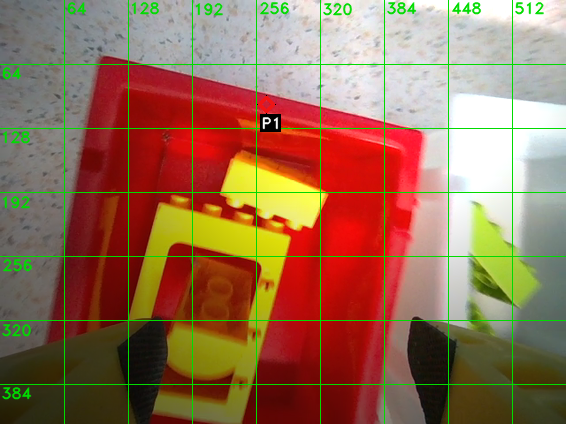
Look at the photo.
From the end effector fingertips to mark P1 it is 7.7 cm.
